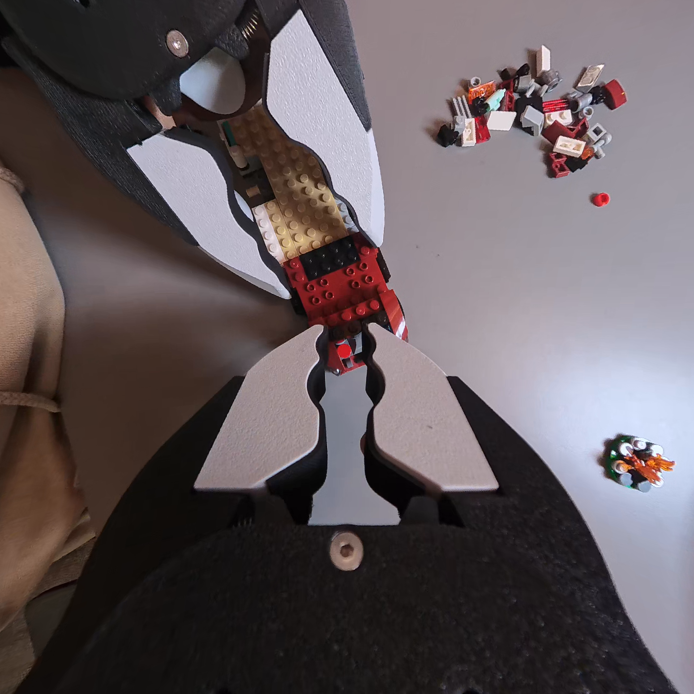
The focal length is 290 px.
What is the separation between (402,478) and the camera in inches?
2.64

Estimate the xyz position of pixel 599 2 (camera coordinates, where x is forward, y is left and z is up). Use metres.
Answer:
(0.193, -0.167, 0.228)

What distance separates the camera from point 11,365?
0.156 meters

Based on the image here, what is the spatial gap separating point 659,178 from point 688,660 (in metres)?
0.304

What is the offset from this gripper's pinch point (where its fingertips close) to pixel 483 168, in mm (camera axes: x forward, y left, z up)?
(47, -90, 109)

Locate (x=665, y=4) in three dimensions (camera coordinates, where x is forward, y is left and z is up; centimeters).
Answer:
(19.2, -21.0, 22.5)

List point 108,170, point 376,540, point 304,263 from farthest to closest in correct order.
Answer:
point 304,263 > point 108,170 > point 376,540

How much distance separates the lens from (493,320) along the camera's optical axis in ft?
0.619

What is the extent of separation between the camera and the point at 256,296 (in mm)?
192

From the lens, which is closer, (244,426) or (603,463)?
(244,426)

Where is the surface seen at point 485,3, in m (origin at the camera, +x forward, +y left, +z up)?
(0.194, -0.092, 0.229)

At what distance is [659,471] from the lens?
17.5 centimetres

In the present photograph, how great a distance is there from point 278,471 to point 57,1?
0.454 ft

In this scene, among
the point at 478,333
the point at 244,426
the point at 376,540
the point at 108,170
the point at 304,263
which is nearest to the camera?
the point at 376,540

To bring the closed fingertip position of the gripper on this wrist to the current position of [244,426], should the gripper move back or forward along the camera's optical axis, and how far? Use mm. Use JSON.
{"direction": "back", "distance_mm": 67}

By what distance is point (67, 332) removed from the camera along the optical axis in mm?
194

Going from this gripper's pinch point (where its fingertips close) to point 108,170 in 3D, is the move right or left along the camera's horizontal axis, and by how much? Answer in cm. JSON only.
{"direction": "left", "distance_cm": 8.9}

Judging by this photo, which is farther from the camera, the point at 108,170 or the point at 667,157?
the point at 667,157

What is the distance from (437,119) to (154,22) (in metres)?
0.169

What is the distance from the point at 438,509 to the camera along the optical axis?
63mm

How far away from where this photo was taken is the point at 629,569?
182mm

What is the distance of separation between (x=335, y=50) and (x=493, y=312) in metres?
0.155

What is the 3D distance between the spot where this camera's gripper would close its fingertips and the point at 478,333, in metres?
0.096

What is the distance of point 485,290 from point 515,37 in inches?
6.70

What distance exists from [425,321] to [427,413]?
0.117 metres

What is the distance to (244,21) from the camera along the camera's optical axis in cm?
9.3
